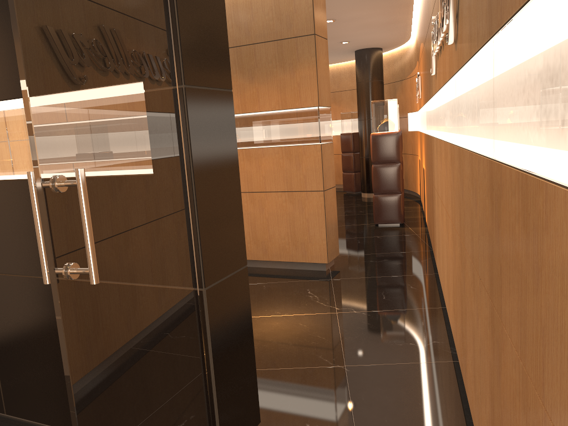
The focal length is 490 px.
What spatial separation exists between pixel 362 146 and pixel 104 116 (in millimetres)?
10071

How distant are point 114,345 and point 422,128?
24.1ft

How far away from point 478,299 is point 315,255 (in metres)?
3.53

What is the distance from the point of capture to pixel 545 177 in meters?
1.07

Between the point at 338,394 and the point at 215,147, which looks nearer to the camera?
the point at 215,147

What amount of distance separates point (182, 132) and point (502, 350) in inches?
57.4

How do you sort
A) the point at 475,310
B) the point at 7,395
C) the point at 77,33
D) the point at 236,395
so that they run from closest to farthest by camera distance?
the point at 77,33 → the point at 475,310 → the point at 236,395 → the point at 7,395

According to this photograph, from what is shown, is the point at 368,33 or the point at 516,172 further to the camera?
the point at 368,33

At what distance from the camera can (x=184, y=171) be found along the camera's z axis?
81.7 inches

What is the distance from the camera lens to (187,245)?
2.09 metres

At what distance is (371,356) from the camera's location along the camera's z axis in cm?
346

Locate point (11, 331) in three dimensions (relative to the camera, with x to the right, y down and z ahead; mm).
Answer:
(-1534, 671, 2774)

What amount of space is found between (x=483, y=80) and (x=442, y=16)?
1.37 metres

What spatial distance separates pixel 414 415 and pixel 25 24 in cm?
258

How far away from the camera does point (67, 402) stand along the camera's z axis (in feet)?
8.79

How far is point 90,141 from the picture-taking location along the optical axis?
1459 millimetres

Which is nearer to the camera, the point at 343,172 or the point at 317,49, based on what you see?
the point at 317,49

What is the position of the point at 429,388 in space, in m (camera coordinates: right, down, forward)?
(0.89, 1.07, 2.99)

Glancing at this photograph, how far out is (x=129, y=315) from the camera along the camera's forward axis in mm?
1635

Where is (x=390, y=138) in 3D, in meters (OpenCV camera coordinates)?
(1.67, -1.16, 7.70)

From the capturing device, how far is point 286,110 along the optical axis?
17.9ft

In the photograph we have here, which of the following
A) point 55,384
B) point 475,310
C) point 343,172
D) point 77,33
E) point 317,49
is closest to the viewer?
point 77,33

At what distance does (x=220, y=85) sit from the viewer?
2.29 metres
